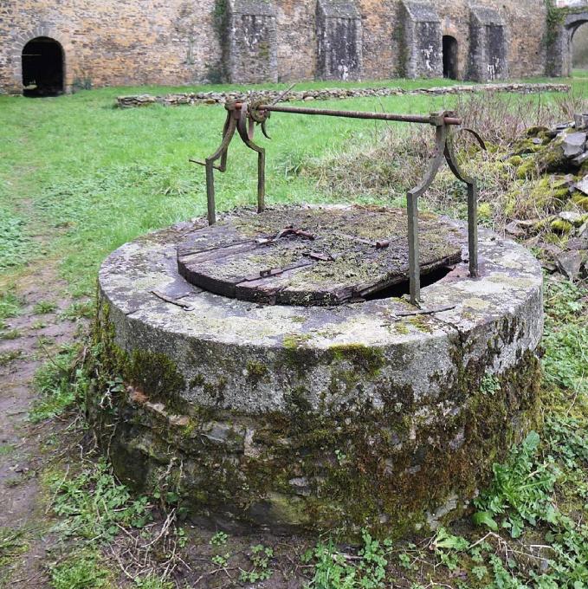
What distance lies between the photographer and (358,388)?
95.1 inches

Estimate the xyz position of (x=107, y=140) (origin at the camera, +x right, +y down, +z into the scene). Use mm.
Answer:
(-3067, -2532, 10445)

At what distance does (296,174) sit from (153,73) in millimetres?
12067

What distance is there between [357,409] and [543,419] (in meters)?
1.24

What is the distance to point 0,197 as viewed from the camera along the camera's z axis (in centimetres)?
765

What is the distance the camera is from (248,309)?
2723mm

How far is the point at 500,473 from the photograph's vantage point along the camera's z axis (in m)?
2.72

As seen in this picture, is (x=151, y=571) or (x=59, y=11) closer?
(x=151, y=571)

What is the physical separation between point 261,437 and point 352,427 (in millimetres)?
354

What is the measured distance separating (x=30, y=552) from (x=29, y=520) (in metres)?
0.20

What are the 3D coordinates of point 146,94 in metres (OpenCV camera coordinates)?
(-3.43, -4.65, 14.76)

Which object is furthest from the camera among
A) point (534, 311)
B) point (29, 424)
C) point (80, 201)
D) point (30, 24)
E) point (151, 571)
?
point (30, 24)

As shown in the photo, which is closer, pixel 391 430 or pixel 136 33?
pixel 391 430

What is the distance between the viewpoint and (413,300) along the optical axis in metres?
2.73

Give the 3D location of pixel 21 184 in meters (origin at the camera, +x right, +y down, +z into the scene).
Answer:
(-3.57, -1.44, 8.30)

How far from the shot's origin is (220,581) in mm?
2389

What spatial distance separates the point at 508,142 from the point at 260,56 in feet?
43.9

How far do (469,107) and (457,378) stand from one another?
662 centimetres

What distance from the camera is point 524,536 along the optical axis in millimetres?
2621

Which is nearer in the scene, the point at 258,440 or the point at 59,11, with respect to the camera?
the point at 258,440

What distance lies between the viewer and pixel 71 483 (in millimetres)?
2871

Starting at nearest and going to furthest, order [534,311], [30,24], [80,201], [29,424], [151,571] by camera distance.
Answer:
[151,571] < [534,311] < [29,424] < [80,201] < [30,24]

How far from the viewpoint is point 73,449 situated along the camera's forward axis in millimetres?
3154
